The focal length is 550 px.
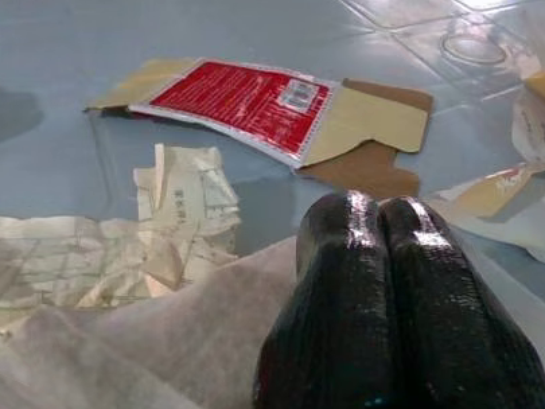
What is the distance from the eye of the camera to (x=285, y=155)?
26.2 centimetres

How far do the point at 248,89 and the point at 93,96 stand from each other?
0.09 m

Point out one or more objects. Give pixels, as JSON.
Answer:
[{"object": "crumpled tissue", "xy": [77, 390]}]

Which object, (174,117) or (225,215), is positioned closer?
(225,215)

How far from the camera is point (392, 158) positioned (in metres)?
0.27

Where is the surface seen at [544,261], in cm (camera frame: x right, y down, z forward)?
(11.6, 2.5, 22.4)

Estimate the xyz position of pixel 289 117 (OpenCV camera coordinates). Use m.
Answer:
(0.010, -0.046, 0.289)

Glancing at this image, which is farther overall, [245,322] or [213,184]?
[213,184]

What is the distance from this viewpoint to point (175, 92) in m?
0.30

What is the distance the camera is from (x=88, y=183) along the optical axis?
25.5 cm

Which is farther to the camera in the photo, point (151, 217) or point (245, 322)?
point (151, 217)

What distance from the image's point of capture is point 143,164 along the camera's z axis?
0.27 m

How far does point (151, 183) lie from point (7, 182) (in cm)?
7.6

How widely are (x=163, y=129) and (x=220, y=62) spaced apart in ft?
0.24

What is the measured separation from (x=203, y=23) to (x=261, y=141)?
187 mm

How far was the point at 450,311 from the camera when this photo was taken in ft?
0.21

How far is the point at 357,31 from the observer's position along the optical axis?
0.41 metres

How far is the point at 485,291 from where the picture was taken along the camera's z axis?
0.07 meters
